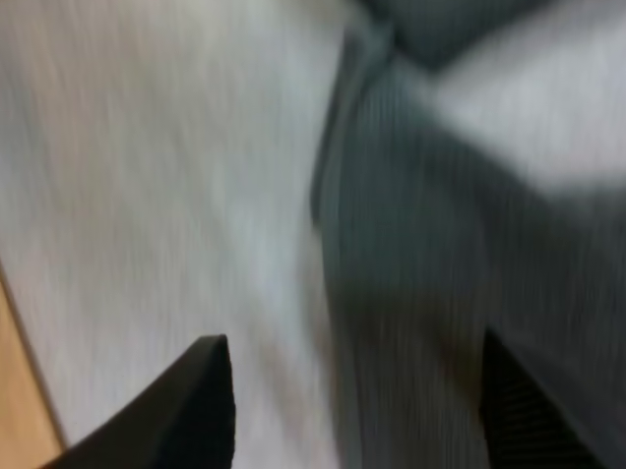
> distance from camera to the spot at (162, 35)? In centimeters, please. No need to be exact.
32cm.
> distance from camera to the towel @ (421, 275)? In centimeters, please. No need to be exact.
26cm.
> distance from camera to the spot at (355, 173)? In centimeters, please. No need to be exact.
28cm.
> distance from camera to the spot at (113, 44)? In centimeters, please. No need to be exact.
32cm.
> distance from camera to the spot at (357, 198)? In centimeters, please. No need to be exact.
28cm.
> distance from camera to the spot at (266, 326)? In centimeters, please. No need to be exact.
27cm.
